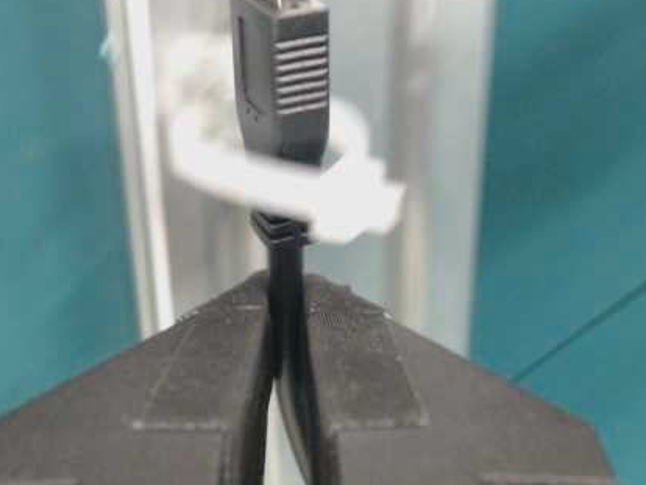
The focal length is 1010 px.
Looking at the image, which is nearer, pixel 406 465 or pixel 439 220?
pixel 406 465

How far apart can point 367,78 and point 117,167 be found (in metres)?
0.049

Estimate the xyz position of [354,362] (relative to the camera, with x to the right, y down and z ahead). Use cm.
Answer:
(0.3, 1.2, 10.5)

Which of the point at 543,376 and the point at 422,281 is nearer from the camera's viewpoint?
the point at 422,281

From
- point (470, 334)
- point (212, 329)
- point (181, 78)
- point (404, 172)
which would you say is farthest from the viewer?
point (470, 334)

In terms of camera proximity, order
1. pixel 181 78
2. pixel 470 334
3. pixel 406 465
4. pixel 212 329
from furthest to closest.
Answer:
pixel 470 334 > pixel 181 78 > pixel 212 329 > pixel 406 465

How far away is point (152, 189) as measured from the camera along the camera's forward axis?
0.187m

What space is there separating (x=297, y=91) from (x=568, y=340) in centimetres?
13.3

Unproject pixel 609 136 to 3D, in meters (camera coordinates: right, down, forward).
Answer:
(0.062, -0.023, 0.223)

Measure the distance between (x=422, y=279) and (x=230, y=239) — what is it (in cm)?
3.9

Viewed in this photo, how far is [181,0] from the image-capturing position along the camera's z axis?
160 millimetres

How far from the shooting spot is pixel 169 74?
161 millimetres

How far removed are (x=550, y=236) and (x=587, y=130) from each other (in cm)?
2.5

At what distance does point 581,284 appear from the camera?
23.9 centimetres

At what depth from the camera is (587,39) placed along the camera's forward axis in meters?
0.210

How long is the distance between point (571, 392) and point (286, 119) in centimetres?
14.3

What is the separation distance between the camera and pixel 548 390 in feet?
0.820

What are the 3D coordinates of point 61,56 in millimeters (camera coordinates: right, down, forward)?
(-45, -32, 176)

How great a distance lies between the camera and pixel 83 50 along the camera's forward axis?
17.7 cm

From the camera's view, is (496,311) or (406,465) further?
(496,311)

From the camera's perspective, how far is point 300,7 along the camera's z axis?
5.23 inches

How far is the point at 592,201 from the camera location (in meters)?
0.229

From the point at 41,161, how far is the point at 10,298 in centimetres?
2.9
